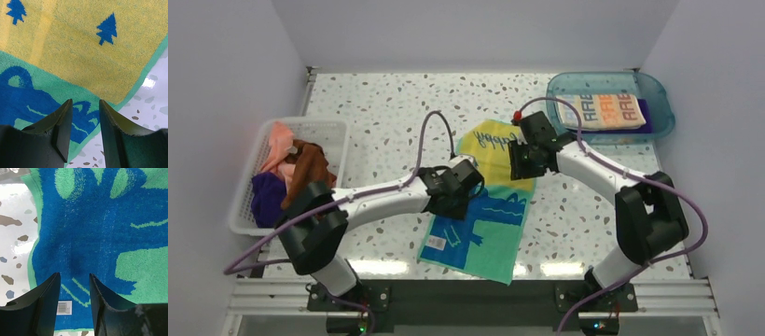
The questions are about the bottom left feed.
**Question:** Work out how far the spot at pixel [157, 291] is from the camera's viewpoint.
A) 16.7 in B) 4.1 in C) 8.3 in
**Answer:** C

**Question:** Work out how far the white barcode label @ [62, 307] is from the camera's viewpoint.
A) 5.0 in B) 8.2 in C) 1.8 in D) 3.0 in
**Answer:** B

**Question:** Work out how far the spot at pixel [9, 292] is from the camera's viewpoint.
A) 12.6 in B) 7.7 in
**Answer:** B

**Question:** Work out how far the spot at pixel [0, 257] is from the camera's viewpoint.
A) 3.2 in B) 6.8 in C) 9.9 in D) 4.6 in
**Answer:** B

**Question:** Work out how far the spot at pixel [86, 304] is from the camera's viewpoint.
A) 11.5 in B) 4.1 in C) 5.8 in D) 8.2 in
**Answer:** D

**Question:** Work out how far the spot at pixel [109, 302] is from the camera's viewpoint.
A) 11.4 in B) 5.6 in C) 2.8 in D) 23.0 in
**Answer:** C

